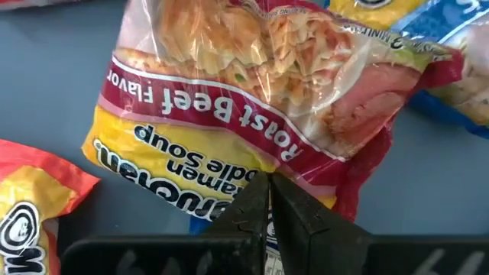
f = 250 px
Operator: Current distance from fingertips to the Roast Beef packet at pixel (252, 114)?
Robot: Around 3.6 centimeters.
